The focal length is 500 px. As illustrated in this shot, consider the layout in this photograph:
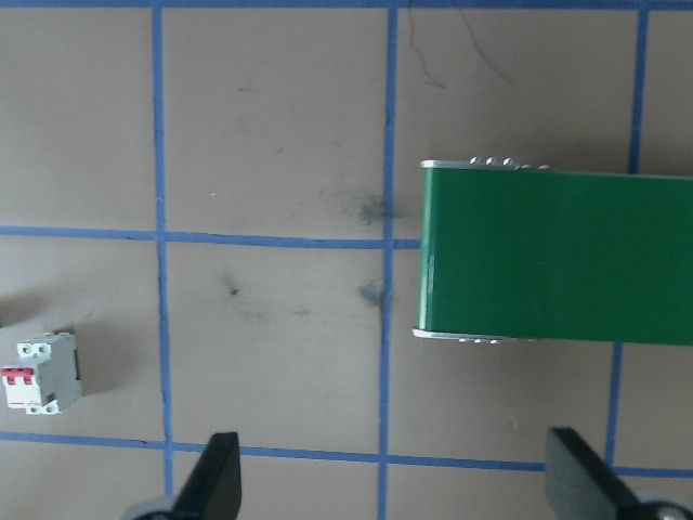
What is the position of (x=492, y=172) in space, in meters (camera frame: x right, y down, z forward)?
(0.121, -0.073, 0.436)

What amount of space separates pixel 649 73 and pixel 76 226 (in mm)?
608

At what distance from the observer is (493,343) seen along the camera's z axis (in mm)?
527

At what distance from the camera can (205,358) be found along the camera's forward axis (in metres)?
0.548

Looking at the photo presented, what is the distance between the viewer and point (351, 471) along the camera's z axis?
553 mm

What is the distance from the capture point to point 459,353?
53.0cm

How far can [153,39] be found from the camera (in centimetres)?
51.2

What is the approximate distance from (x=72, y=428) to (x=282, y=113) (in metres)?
0.427

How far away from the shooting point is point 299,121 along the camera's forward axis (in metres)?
0.513

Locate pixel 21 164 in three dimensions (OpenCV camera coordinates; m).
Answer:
(-0.357, -0.100, 0.536)

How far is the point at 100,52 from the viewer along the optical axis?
20.35 inches

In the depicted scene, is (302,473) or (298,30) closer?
(298,30)

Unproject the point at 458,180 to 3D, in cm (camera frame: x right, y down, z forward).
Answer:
(9.3, -6.7, 43.8)

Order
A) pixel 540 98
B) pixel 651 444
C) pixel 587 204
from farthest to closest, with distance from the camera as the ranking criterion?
pixel 651 444
pixel 540 98
pixel 587 204

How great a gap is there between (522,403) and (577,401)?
0.188 feet

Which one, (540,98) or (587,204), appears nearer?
(587,204)

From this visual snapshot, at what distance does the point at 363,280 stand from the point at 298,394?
146mm

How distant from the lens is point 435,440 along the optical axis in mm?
543

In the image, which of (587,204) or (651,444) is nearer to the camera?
(587,204)

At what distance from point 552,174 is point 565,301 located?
11.2cm

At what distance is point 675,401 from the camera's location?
20.51 inches

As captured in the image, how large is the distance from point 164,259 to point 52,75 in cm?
22.4

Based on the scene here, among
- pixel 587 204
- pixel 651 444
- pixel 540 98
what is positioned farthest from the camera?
pixel 651 444
